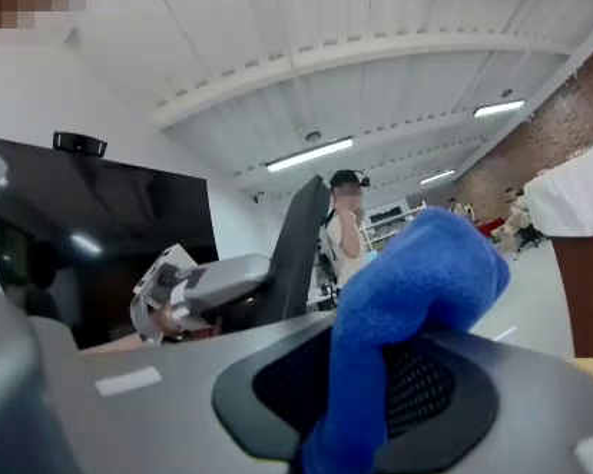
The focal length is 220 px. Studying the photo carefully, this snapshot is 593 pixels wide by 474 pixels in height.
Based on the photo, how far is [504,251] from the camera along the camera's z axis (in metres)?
3.036

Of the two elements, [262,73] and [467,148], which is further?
[467,148]

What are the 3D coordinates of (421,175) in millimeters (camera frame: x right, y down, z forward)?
(2758, -1367, 4128)

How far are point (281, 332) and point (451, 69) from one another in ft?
11.033

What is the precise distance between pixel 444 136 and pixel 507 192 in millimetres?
1856

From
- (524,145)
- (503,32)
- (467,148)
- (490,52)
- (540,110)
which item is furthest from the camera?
(467,148)

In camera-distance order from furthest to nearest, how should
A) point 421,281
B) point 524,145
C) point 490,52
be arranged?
point 524,145, point 490,52, point 421,281

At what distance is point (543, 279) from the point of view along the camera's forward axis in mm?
1460

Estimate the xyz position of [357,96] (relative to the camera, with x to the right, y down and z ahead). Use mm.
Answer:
(672, -1739, 2262)

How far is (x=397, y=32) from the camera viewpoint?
4.494 feet

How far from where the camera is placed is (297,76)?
1.696 meters

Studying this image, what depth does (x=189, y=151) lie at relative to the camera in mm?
2547

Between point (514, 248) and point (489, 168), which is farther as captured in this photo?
point (489, 168)

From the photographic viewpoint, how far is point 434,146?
385.4 cm

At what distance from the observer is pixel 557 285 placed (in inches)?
46.86

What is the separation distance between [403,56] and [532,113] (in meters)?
3.301

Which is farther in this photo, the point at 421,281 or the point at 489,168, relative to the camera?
the point at 489,168

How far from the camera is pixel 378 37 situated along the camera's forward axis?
1444 millimetres

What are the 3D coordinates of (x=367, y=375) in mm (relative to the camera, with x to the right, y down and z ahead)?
(25, 57, 77)

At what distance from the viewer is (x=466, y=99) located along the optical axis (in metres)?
2.376

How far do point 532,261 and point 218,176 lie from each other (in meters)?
4.938

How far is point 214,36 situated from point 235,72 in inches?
16.24

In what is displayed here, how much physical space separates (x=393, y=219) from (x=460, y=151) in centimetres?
237.9
